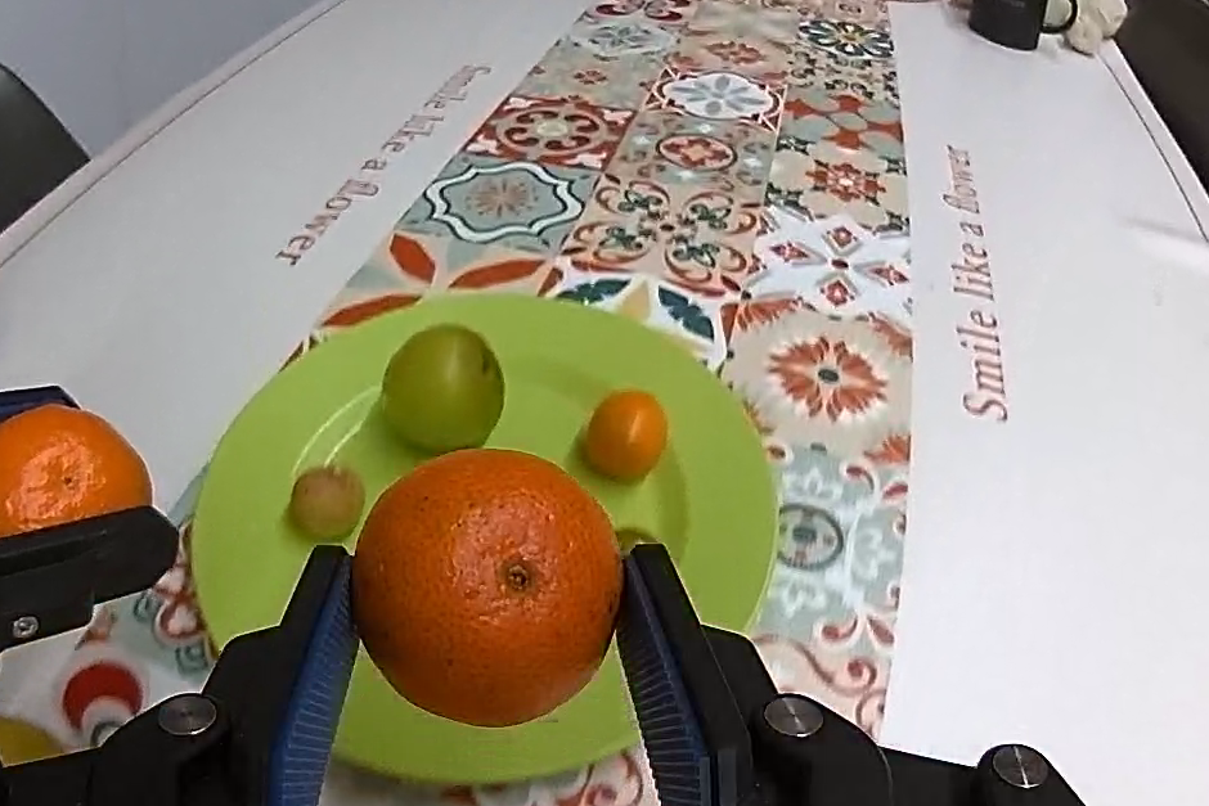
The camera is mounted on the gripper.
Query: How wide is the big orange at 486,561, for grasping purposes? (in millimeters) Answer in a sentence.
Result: The real-world width of the big orange at 486,561 is close to 37 millimeters.
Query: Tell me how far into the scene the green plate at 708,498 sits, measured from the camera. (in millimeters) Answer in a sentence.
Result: The z-distance from the camera to the green plate at 708,498 is 282 millimeters.
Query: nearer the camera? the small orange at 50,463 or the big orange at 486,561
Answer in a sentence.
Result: Checking the small orange at 50,463 against the big orange at 486,561, the one with less depth is the big orange.
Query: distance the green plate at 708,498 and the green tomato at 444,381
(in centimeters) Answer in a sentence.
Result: The distance separating the green plate at 708,498 and the green tomato at 444,381 is roughly 10.7 centimeters.
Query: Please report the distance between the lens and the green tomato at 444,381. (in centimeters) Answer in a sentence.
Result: The camera is separated from the green tomato at 444,381 by 29.7 centimeters.
